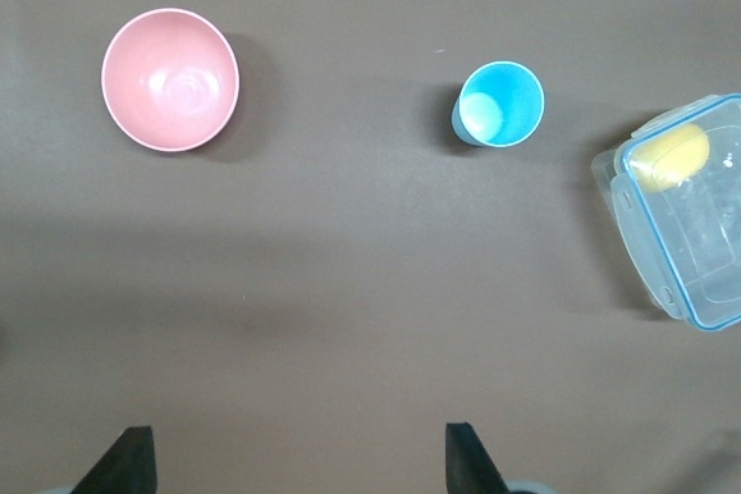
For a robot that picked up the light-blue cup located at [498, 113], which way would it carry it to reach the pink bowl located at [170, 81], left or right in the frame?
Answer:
left
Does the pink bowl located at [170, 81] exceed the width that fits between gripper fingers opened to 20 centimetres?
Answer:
No.
